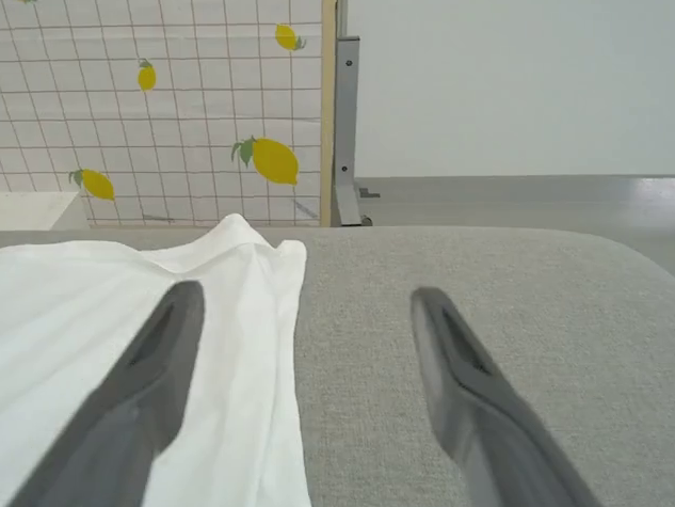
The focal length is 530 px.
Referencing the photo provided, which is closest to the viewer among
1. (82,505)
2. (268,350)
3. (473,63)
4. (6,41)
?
(82,505)

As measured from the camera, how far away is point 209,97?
86.1 centimetres

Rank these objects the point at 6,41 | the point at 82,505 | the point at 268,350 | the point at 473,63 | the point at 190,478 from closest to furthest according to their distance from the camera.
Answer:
the point at 82,505 → the point at 190,478 → the point at 268,350 → the point at 6,41 → the point at 473,63

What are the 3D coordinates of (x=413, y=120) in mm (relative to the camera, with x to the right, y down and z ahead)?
(152, -273, 1093)

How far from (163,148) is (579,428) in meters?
0.811

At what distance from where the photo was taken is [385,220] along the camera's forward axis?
1.152 m

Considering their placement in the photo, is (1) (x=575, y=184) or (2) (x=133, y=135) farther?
(1) (x=575, y=184)

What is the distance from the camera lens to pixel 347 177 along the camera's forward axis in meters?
1.133

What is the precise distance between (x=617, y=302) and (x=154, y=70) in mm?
743

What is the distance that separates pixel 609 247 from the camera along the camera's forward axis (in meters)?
0.474

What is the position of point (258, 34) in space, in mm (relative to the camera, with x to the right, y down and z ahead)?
(-124, -342, 809)

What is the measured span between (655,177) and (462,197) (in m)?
0.420

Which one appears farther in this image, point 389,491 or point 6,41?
point 6,41

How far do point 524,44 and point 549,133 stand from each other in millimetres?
201

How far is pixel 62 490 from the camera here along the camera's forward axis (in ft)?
0.199

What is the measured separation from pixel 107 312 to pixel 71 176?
71.3 cm

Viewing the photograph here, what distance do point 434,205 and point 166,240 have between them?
86.6 cm

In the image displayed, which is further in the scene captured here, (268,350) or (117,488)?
(268,350)

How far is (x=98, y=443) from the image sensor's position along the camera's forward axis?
0.222 ft

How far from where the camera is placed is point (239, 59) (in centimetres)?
82.8

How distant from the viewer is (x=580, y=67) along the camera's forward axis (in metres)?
1.046

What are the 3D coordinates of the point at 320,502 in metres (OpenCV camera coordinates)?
(-0.008, 0.117, 0.246)

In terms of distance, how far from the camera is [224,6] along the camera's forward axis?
78.2cm
